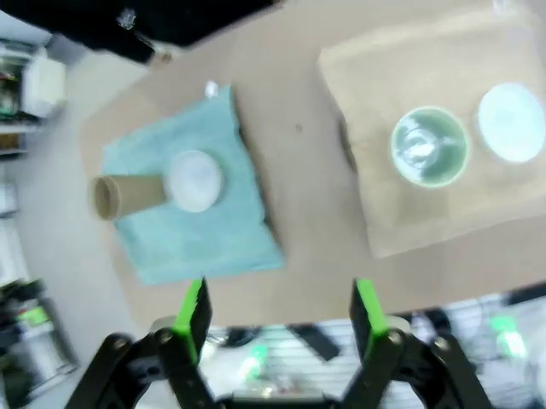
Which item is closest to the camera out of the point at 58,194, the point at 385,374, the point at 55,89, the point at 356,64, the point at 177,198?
the point at 385,374

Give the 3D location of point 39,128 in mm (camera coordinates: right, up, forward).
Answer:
(-2062, 722, 2066)

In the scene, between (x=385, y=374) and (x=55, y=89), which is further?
(x=55, y=89)

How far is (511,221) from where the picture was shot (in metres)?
0.408

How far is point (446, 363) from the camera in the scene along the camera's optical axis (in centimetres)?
8.6

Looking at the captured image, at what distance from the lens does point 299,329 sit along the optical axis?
742 mm

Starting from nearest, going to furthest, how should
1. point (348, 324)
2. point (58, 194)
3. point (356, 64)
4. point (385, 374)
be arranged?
point (385, 374), point (356, 64), point (348, 324), point (58, 194)

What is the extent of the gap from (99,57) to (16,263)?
2.798m

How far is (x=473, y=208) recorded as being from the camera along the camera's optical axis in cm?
41.4

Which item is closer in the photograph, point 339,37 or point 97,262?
point 339,37

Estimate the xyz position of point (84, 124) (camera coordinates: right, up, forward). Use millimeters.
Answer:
(-541, 244, 735)

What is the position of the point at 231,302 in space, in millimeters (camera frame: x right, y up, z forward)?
(-97, -198, 644)

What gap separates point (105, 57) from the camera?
5.820ft

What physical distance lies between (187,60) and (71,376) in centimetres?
417.1

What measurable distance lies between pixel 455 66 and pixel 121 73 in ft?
6.540

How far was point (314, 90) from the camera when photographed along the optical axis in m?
0.496

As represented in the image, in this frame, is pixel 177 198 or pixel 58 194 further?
pixel 58 194

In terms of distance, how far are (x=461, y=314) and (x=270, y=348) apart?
509 millimetres

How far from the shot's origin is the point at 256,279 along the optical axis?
0.608 metres

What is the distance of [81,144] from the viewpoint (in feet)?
2.464

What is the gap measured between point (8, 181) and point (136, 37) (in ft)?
11.696

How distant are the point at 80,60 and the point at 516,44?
262.0cm

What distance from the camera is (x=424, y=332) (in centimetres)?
62.6
